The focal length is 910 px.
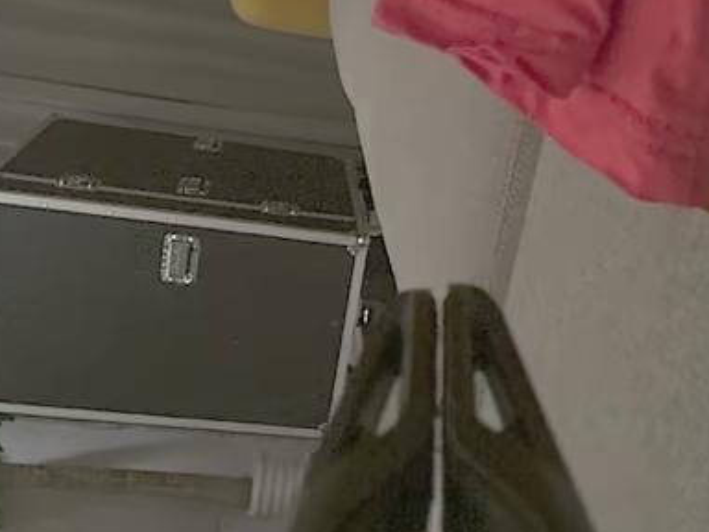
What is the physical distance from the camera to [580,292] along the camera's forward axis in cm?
31.0

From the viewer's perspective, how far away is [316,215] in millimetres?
2886

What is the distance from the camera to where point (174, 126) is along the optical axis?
3.717 metres

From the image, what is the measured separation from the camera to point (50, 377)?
113.79 inches

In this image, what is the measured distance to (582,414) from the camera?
291mm

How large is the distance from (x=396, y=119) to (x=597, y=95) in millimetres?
761

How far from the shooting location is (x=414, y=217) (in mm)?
778

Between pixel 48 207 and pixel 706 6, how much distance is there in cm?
269.1

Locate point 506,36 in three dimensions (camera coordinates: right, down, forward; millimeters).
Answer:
(38, -58, 225)

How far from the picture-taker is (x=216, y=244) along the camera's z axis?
276.2 cm

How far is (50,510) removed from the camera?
3727mm

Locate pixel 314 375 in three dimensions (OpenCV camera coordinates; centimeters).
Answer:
(-12.3, 34.9, 293.1)

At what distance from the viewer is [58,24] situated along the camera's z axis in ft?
11.823

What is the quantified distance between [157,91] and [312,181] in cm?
89.3

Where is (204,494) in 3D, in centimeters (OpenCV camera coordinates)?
(-58.0, 88.7, 363.0)
